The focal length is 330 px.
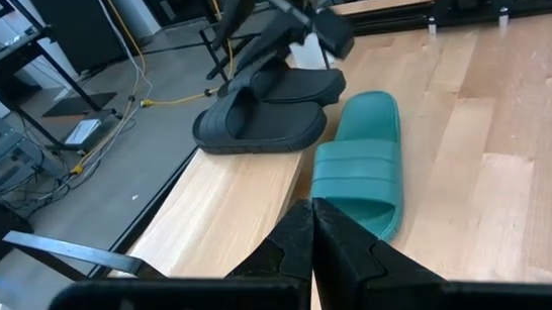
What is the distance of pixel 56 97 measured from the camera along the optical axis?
431.2 centimetres

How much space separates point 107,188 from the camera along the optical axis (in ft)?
7.833

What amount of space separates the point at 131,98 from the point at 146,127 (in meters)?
0.737

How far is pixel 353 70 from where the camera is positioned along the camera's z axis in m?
0.628

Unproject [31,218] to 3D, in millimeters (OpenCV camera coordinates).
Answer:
(-1917, 500, 2512)

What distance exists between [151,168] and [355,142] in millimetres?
2205

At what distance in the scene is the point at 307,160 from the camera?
494 mm

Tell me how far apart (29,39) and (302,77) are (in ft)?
9.843

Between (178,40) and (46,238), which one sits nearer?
(46,238)

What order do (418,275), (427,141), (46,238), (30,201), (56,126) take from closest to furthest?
(418,275), (46,238), (427,141), (30,201), (56,126)

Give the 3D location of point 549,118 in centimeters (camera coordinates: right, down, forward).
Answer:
(31.9, -4.2, 38.2)

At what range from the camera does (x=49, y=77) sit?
440.3cm

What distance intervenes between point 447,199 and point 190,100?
281.2 cm

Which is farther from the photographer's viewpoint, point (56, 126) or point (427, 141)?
point (56, 126)

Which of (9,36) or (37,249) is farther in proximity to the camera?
(9,36)

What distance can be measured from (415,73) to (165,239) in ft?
1.524

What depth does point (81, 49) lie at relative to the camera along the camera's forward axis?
167.76 inches

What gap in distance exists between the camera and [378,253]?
0.068 metres

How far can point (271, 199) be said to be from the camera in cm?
40.3

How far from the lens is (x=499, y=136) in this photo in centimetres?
39.1

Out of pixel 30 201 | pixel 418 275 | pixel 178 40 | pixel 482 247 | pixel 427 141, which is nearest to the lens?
pixel 418 275

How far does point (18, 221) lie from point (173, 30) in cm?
353.1

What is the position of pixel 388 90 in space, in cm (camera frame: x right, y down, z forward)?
(18.5, -10.6, 54.0)
